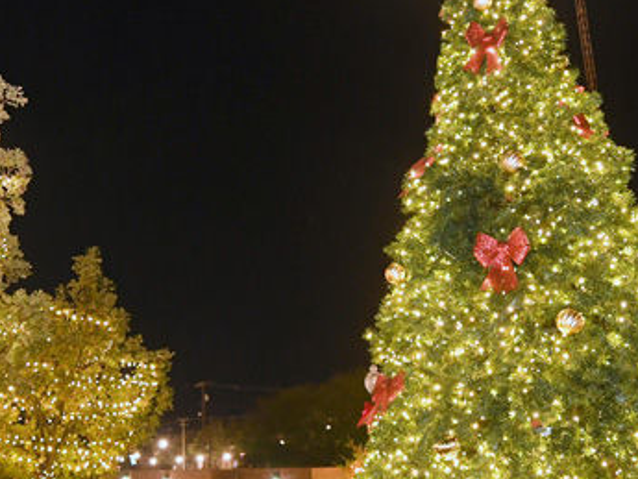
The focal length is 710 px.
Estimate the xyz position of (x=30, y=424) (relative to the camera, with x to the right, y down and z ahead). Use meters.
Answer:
(-7.99, 5.15, 18.64)

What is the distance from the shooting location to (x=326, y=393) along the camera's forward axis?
53.7 metres

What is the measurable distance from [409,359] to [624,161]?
10.4 ft

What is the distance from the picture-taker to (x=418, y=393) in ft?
24.3

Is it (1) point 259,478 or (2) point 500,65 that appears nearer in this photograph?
(2) point 500,65

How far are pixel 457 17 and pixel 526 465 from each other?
17.9 feet

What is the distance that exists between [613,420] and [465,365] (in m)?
1.41

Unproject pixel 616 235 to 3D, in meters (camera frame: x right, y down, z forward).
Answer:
(2.99, 0.00, 7.45)

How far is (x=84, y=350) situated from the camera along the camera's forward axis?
20306 millimetres

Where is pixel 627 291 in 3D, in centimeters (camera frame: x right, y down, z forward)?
(296, 53, 709)

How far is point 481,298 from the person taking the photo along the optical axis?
7555mm

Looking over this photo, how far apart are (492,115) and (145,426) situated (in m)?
17.4

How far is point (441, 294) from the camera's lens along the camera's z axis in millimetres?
7705

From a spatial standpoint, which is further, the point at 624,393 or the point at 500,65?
the point at 500,65

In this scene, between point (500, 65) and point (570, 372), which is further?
point (500, 65)

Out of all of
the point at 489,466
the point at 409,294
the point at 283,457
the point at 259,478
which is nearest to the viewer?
the point at 489,466

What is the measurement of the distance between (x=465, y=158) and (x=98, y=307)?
16.0 metres

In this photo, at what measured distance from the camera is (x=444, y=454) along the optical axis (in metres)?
7.10

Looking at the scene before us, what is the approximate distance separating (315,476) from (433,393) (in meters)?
19.6

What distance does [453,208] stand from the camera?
8107mm

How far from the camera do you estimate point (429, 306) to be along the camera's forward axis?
7.62 m

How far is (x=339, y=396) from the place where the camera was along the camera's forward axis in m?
51.7

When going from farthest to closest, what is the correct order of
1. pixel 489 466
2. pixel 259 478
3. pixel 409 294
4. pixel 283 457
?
pixel 283 457 → pixel 259 478 → pixel 409 294 → pixel 489 466
